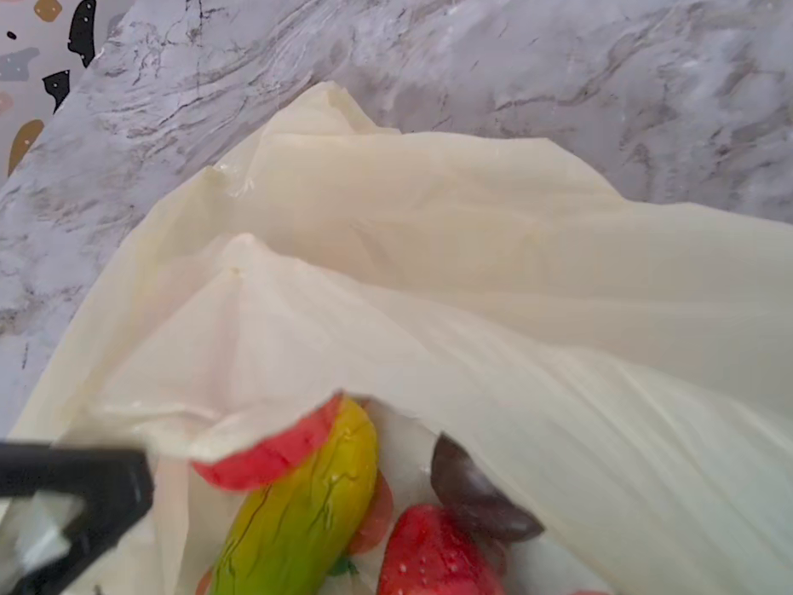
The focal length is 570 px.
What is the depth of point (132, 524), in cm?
13.9
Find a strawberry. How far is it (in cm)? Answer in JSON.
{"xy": [438, 592], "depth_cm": 22.7}
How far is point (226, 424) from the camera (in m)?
0.138
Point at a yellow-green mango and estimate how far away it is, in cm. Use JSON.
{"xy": [293, 555], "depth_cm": 25.2}
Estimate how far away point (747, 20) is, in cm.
30.6
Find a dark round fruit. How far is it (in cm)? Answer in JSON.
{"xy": [479, 502], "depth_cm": 23.4}
